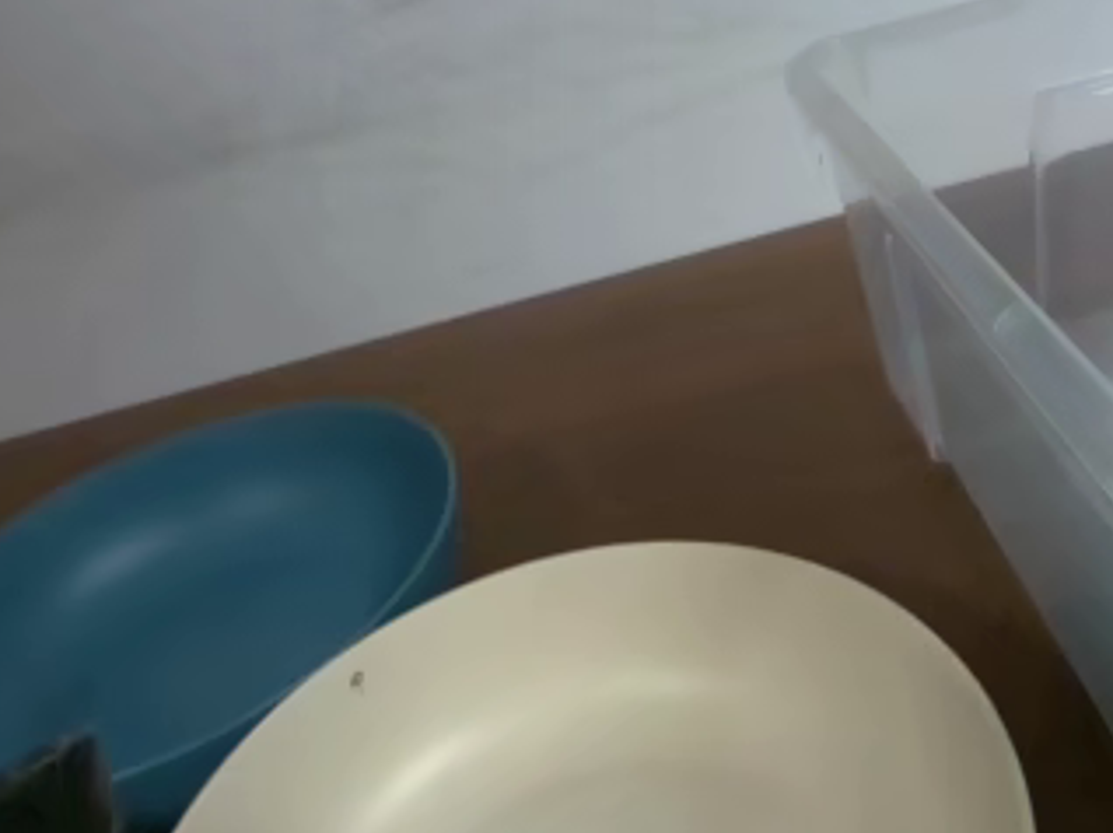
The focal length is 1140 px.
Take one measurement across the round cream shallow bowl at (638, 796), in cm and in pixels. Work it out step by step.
True size ≈ 19.5 cm
Opposite edges: (211, 780), (1020, 780)
Size in pixels = 1020 − 211 = 809 px
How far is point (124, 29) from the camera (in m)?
0.530
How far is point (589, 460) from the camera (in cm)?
47.2
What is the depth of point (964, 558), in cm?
37.1
